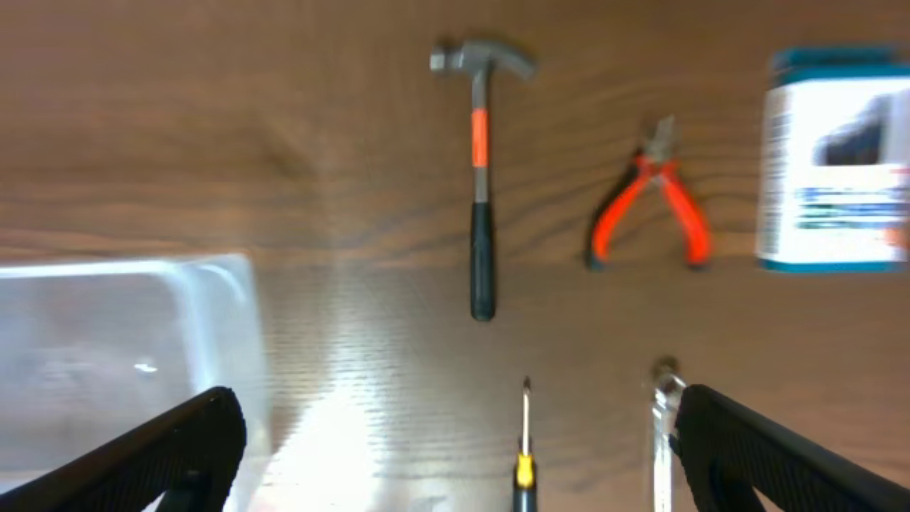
1. Which side of the image centre has room free of the pliers at (651, 168), right or left? Format: JSON
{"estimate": "left"}
2. To make the hammer at (472, 59) bump the pliers at (651, 168) by a sideways shove, should the shove go rightward or leftward, as the camera sees it? Format: JSON
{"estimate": "rightward"}
3. Where would you grab the container at (131, 333), its left or right side, to pull it in toward the middle of the image? Format: JSON
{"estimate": "right"}
